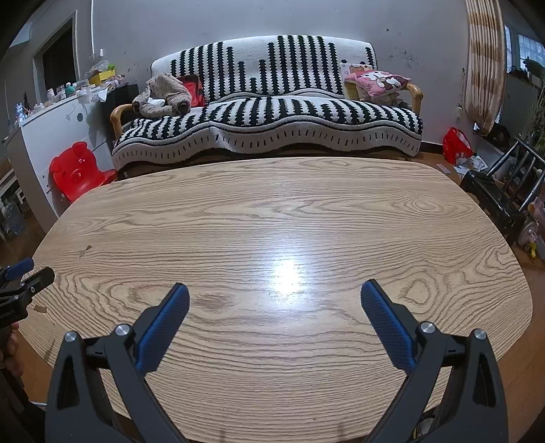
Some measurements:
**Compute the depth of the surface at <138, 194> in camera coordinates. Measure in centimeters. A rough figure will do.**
45 centimeters

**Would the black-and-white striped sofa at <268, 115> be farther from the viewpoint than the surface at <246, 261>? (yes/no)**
yes

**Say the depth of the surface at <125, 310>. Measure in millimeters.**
221 millimeters

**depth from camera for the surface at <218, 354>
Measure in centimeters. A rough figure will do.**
19 centimeters

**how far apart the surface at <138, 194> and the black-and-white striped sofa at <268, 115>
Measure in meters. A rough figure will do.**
0.64 meters

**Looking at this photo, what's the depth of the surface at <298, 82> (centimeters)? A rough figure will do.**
115 centimeters

